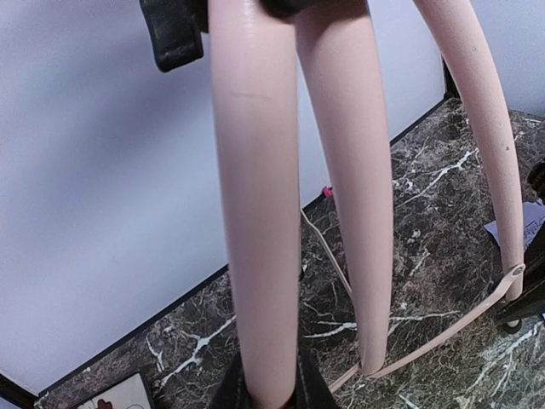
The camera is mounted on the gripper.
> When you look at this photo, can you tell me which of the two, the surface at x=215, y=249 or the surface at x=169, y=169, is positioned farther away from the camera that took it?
surface at x=215, y=249
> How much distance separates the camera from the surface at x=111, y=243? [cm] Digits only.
35.2
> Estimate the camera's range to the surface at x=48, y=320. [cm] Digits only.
33.2
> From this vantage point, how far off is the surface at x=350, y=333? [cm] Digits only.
28.0
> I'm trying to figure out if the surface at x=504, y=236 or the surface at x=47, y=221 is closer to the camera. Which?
surface at x=504, y=236
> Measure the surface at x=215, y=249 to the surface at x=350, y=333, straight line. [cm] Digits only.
23.8
